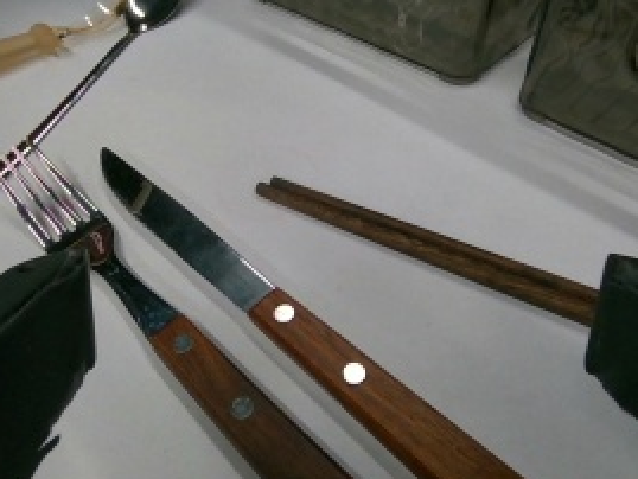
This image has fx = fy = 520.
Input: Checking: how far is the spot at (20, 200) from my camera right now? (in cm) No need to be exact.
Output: I'd estimate 20 centimetres.
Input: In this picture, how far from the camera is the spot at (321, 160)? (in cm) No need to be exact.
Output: The depth is 20 centimetres.
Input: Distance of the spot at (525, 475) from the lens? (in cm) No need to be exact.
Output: About 13 centimetres from the camera.
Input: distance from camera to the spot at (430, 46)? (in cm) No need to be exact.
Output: 22 centimetres, roughly.
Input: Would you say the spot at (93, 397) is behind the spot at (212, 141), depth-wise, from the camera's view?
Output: No
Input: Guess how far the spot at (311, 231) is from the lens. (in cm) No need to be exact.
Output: It's roughly 18 centimetres from the lens.
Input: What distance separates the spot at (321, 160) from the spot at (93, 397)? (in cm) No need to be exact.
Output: Looks like 11 centimetres.
